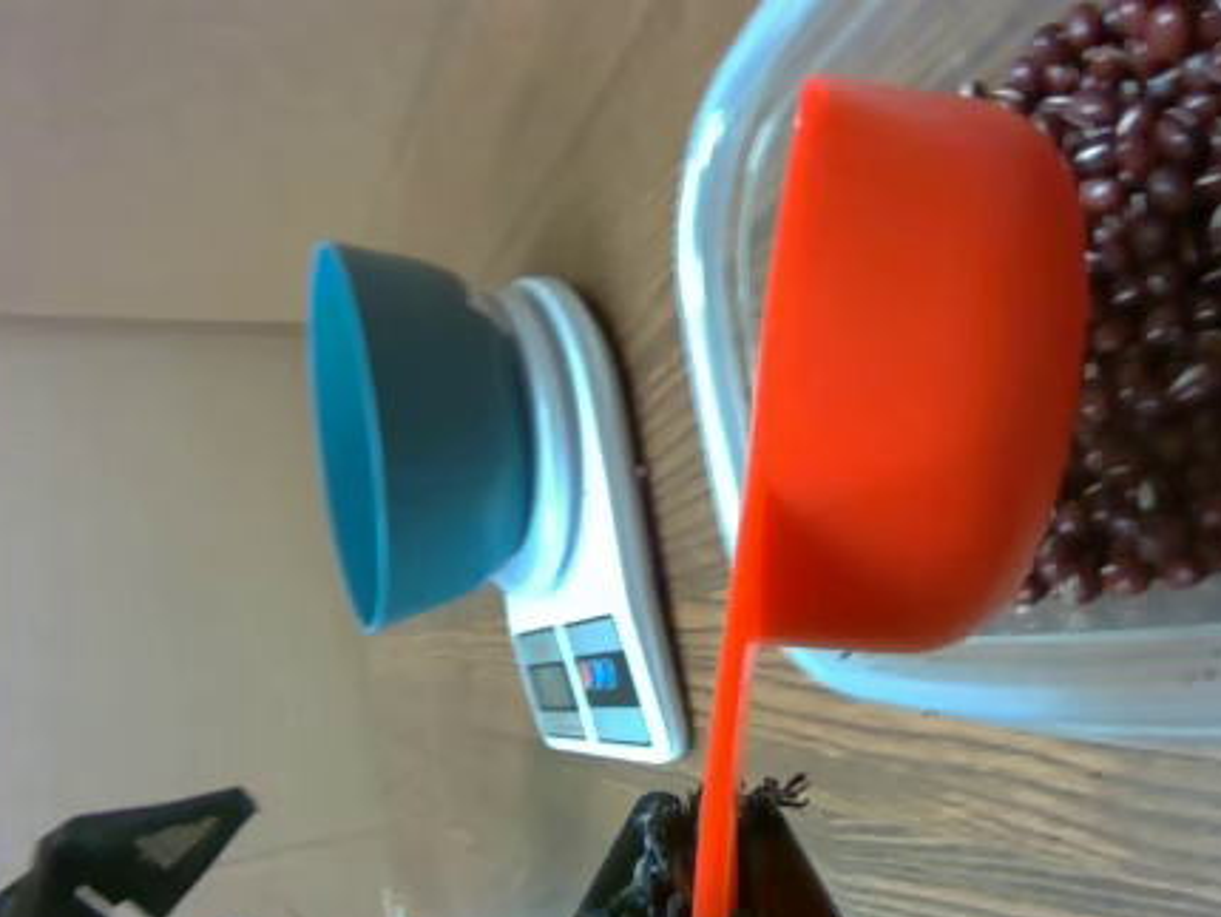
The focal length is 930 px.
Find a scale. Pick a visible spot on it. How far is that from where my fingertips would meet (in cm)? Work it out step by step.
Where the fingertips would meet: at (728, 845), depth ≈ 9.5 cm
Scale: at (577, 580), depth ≈ 39.4 cm
Forward = object depth − fingertip depth = 39.4 − 9.5 = 29.9 cm
Right of the fingertips ≈ -6.5 cm
Down from the fingertips ≈ -0.3 cm
Total distance = √(forward² + right² + down²) = √(29.9² + (-6.5)² + (-0.3)²) = 30.6 cm
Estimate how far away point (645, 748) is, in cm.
37.0
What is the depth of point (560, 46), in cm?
41.3
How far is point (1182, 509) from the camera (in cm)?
13.4
